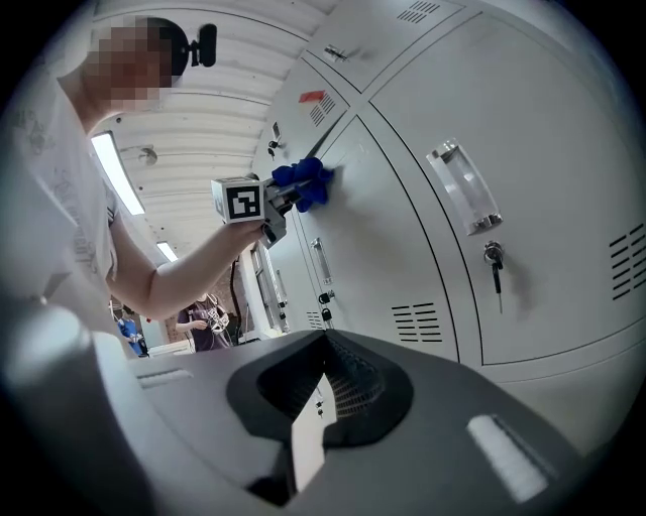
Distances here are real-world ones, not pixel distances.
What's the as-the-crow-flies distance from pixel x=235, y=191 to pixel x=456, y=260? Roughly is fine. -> Approx. 12 inches
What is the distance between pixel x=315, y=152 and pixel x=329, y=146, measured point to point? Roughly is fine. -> Approx. 2 inches
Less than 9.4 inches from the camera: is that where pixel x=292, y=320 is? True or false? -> False
